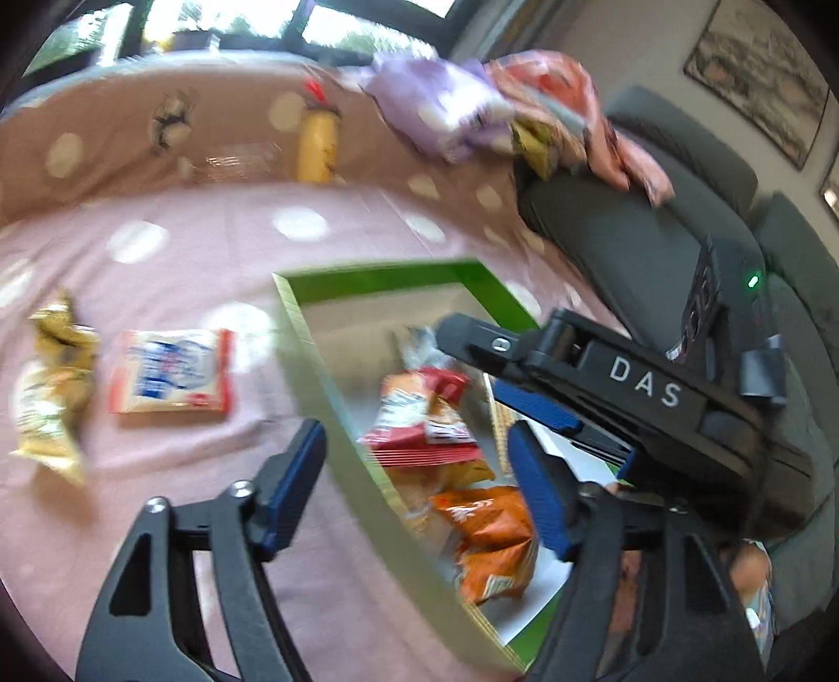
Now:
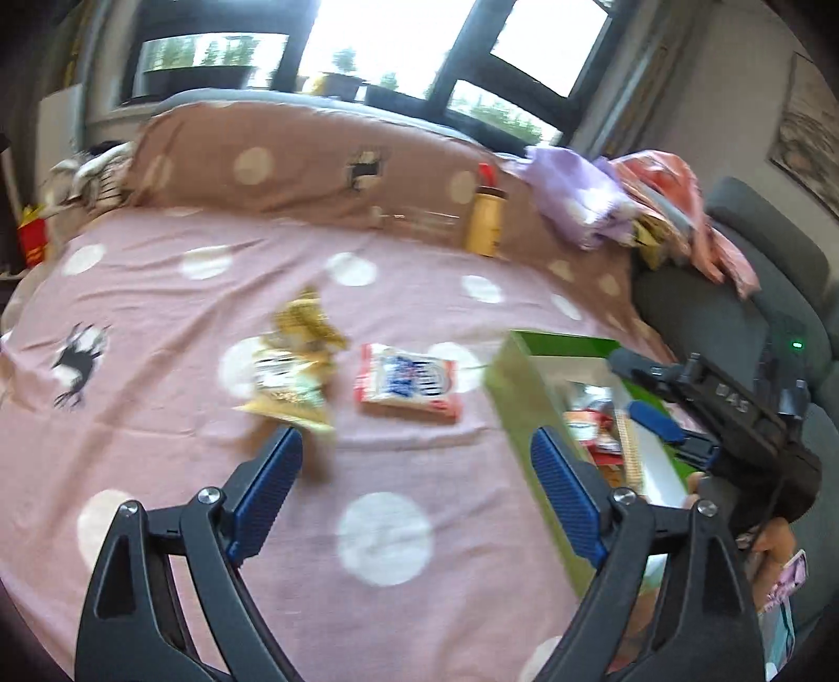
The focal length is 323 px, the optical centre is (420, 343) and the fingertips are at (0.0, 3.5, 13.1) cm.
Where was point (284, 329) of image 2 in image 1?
[36, 346]
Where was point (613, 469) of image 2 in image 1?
[464, 464]
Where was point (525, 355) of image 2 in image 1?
[289, 311]
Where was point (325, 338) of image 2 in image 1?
[72, 344]
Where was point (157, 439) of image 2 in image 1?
out of view
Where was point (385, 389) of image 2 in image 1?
[135, 392]
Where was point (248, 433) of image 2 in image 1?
[32, 477]
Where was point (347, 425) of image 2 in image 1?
[104, 447]
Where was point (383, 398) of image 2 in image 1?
[133, 405]
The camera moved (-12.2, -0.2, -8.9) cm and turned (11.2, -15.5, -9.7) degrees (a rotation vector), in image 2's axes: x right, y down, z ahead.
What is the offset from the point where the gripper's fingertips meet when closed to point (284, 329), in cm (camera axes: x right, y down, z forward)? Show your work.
Match in image 1: (36, 346)
Lens distortion: too large to triangulate
Depth by eye: about 25.8 cm
Right of the camera: about -11.6 cm
Down from the camera: about -1.2 cm
Offset = (right, down, depth) - fingertips = (-11.6, -1.2, 25.8) - (0.0, 3.5, 13.1) = (-11.6, -4.7, 12.7) cm
Between the fingers? no
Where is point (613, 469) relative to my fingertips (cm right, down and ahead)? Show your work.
Match in image 1: (464, 464)
Lens distortion: too large to triangulate
Depth by eye: about 24.6 cm
Right of the camera: about 18.0 cm
Down from the camera: about 11.8 cm
Offset = (right, down, depth) - fingertips = (18.0, 11.8, 24.6) - (0.0, 3.5, 13.1) = (18.0, 8.3, 11.5) cm
Between the fingers? no
